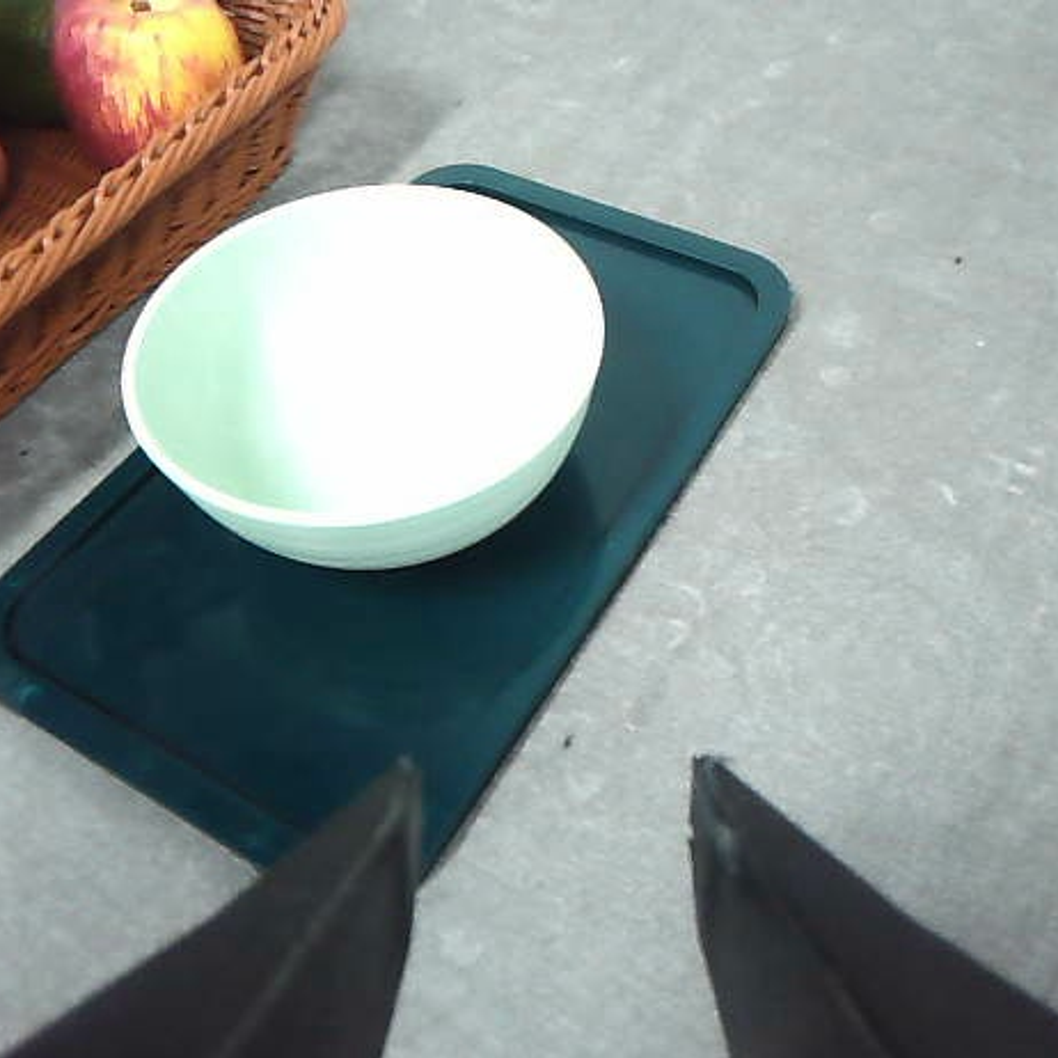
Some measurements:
Q1. How much is the width of the bowl at pixel column 360, row 376 (inches)? A rough figure will do. Reply in plain English.
A1. Probably around 5 inches.

Q2. What is the depth value of the tray at pixel column 243, row 681 (inches)? A rough figure will do. Reply in plain English.
A2. I'd say 12 inches.

